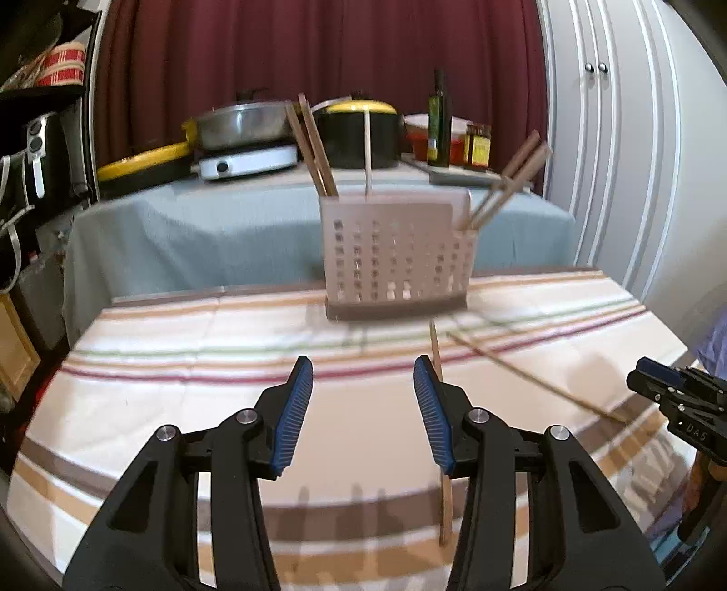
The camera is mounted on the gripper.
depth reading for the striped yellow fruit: not in view
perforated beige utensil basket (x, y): column 395, row 258
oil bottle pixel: column 438, row 120
